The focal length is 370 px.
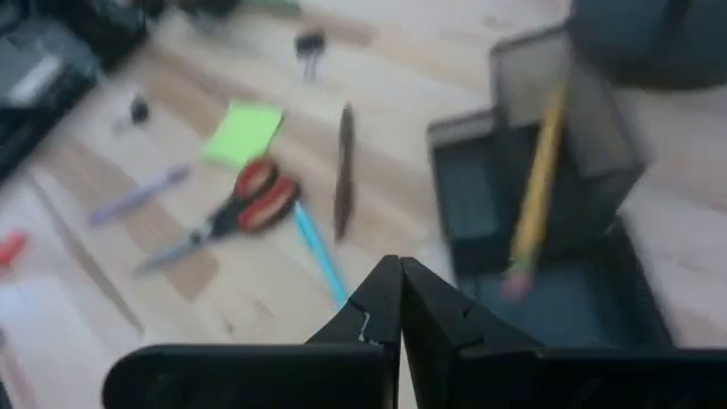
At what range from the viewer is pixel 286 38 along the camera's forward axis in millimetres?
453

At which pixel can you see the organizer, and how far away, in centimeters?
(545, 261), 25.6 centimeters

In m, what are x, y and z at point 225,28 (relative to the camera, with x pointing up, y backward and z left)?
(0.245, -0.503, 0.191)

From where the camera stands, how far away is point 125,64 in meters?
0.55

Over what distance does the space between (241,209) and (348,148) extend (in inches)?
4.68

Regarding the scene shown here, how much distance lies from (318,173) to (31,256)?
1.249ft

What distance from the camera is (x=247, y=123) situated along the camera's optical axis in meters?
0.41

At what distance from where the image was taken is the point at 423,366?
0.259 ft

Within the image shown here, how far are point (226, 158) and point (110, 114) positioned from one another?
243 millimetres

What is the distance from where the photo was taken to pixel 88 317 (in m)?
0.38

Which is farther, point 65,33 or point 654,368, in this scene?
point 65,33

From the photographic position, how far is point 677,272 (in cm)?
23.9

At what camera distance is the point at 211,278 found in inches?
13.67

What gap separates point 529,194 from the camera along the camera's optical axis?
173 millimetres

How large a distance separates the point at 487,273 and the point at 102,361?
0.36 metres

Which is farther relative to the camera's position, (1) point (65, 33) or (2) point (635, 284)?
(1) point (65, 33)

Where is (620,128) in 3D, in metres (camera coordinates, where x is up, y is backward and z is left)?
(0.041, -0.191, -0.134)

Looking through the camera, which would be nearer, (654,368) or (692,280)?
(654,368)
